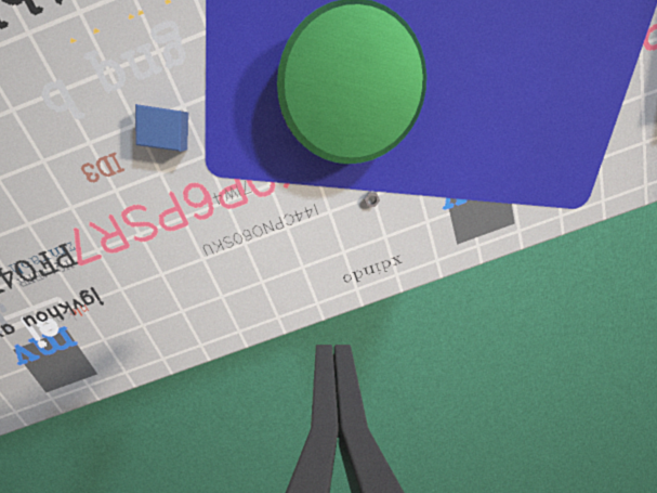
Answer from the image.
Operator: Which is further into the scene, the spot at (x=634, y=166) or the spot at (x=543, y=261)?
Robot: the spot at (x=543, y=261)
Operator: Tell me which of the nut near (x=376, y=200) and the can near (x=352, y=80) sits nearer to the lens.
Robot: the can
Operator: Need depth of the block near (x=161, y=128) from the camera.
Robot: 209mm
Operator: Camera distance of the spot at (x=320, y=216)?
Robot: 258mm
Operator: Estimate the camera's range to the spot at (x=340, y=301).
Robot: 281mm
Operator: Can you tell how far the spot at (x=225, y=280) is from the camera?
Robot: 264mm
Operator: What's the distance to the spot at (x=122, y=357) from the camera position?
Robot: 274mm
